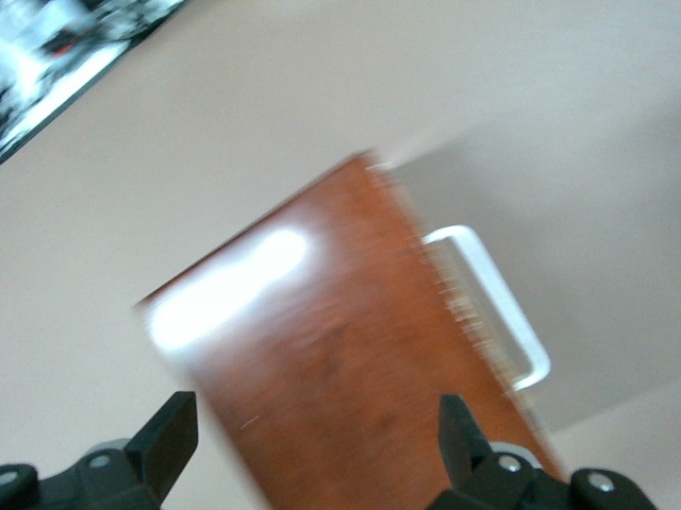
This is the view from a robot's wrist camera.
In the approach direction, what's the distance between the fingertips and the handle seen at column 500, row 312, in m?
Answer: 0.362
Fingertips: closer than 0.28 m to the box seen at column 320, row 352? Reply YES or NO.
Answer: YES
Left or right of the gripper: the handle seen at column 500, row 312?
Answer: right
